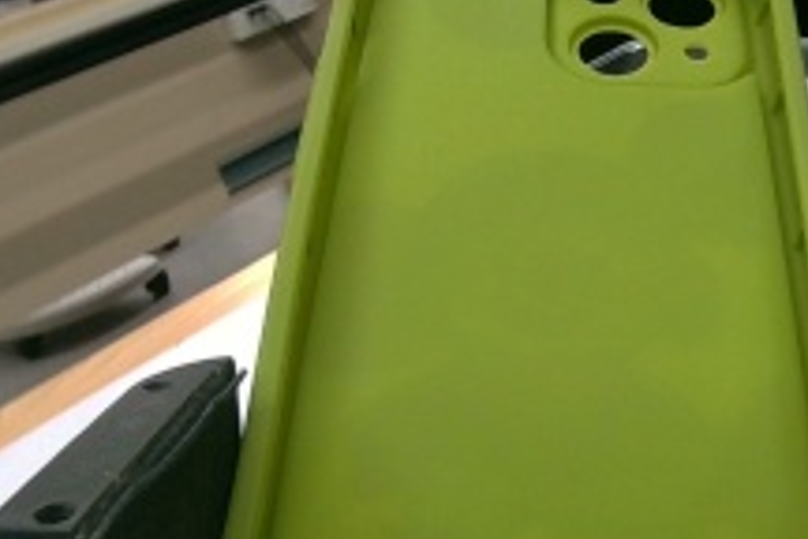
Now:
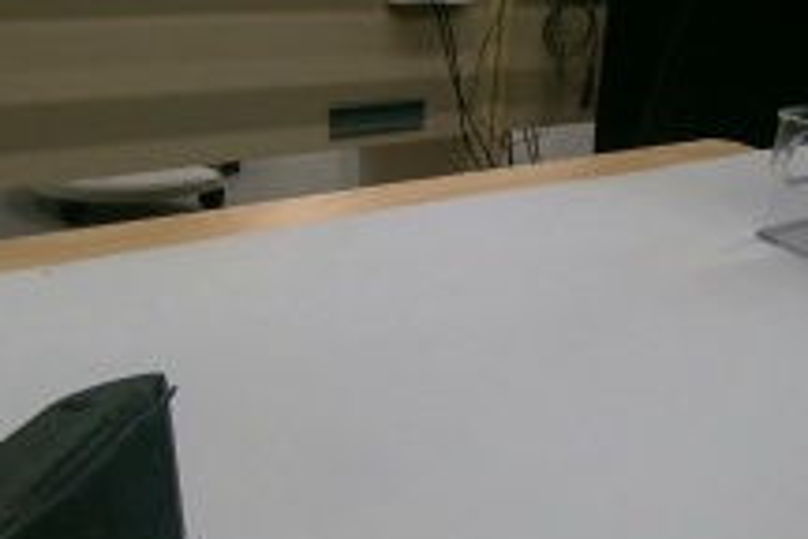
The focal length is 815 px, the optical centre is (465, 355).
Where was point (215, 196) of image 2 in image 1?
[159, 280]
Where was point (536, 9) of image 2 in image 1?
out of view
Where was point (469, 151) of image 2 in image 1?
hidden
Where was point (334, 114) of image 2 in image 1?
[225, 170]
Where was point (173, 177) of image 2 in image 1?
[116, 278]
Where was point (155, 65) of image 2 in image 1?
[25, 195]
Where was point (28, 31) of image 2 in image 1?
out of view
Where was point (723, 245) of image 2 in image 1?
hidden
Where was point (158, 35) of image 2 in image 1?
[16, 165]
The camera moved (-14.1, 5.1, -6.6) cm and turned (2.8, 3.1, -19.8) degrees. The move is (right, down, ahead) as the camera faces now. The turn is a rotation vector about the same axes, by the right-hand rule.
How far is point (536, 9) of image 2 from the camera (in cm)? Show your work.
Same point in image 1: out of view, so can't triangulate
Depth by eye ~ 163.1 cm
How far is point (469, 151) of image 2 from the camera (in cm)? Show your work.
Same point in image 1: hidden, so can't triangulate
Depth by eye ~ 173.4 cm
